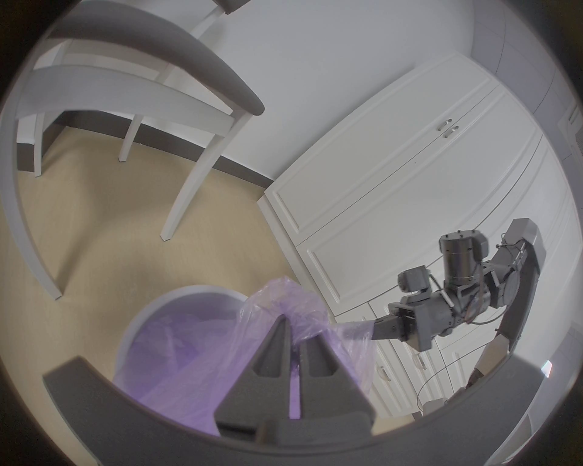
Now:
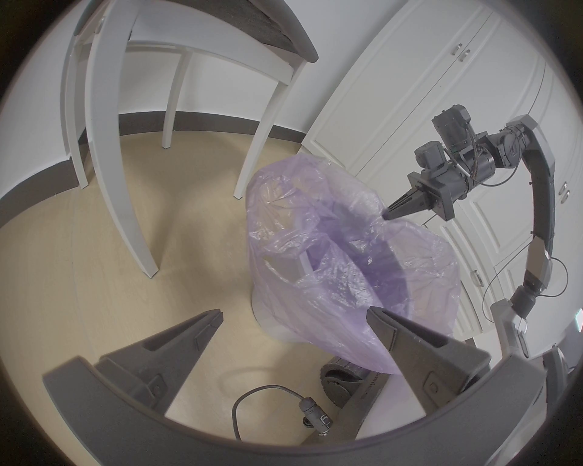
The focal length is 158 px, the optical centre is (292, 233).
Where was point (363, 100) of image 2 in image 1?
[332, 163]
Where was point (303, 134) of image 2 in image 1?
[270, 181]
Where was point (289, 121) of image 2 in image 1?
[259, 166]
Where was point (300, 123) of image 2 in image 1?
[270, 170]
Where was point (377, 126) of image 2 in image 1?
[339, 192]
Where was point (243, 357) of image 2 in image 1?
hidden
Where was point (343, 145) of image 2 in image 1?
[301, 204]
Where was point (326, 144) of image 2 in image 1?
[285, 199]
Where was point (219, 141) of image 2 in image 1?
[177, 168]
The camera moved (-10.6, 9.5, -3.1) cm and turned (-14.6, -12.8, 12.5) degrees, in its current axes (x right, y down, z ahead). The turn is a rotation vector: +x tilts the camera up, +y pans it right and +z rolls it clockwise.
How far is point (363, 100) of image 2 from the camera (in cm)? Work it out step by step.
Same point in image 1: (332, 163)
Lens distortion: too large to triangulate
Estimated depth: about 59.1 cm
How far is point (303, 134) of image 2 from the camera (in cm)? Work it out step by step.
Same point in image 1: (270, 181)
Lens distortion: too large to triangulate
Estimated depth: about 111.6 cm
